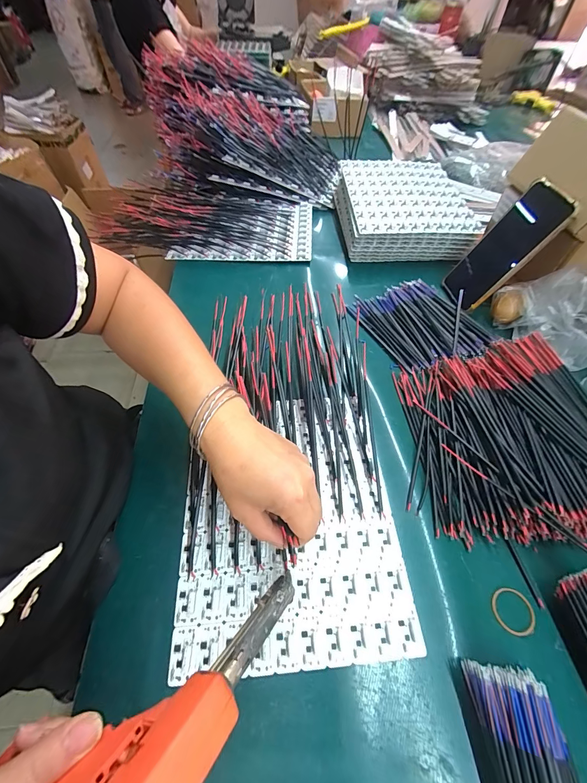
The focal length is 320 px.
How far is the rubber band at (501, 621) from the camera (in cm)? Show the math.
Opposite edges: (513, 588), (513, 636)
Physical size: about 4.0 cm
Size in the image = 636 - 588 = 48 px
Distance from the camera = focal length * physical size / size in the image = 320 * 4.0 / 48 = 26.7 cm
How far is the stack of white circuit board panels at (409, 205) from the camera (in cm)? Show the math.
Opposite edges: (338, 218), (485, 218)
Physical size: about 27.0 cm
Size in the image = 485 - 338 = 147 px
Distance from the camera = focal length * physical size / size in the image = 320 * 27.0 / 147 = 58.8 cm
